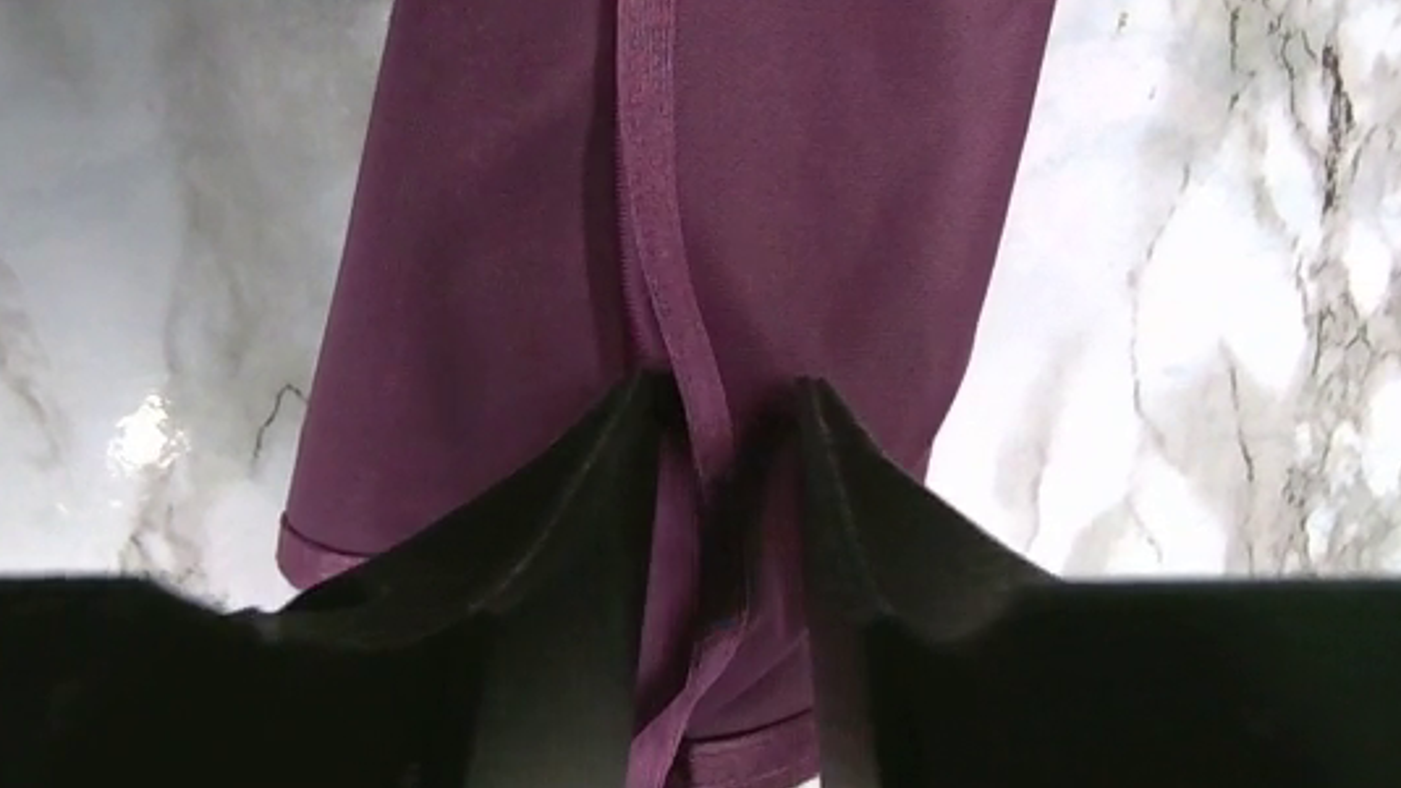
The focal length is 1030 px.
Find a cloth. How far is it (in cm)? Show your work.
Pixel: (700, 129)
Edge pixels: (374, 115), (993, 249)
Apparent span = sqrt((993 - 374)**2 + (249 - 115)**2) = 633 px
Physical span ~ 9.8 cm
Distance from the camera = focal length * physical span / apparent span = 1030 * 9.8 / 633 = 15.9 cm
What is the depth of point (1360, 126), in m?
0.184
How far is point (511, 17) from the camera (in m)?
0.142
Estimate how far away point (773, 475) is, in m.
0.162
